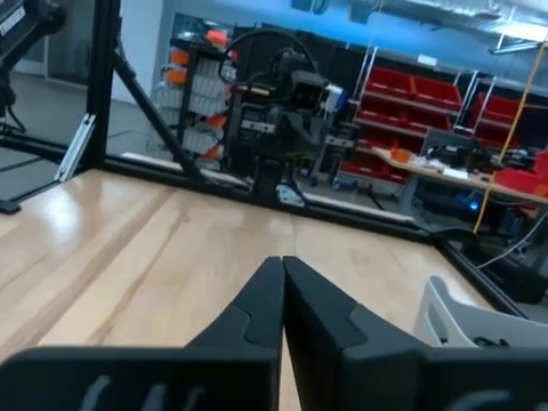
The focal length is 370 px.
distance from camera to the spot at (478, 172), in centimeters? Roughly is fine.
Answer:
263 cm
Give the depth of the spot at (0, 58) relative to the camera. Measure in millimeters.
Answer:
652 mm
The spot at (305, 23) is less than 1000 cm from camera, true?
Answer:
yes
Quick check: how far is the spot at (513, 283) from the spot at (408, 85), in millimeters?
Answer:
2145 mm
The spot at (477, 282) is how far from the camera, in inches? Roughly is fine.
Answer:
24 in
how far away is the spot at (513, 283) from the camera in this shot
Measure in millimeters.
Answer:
2619 mm
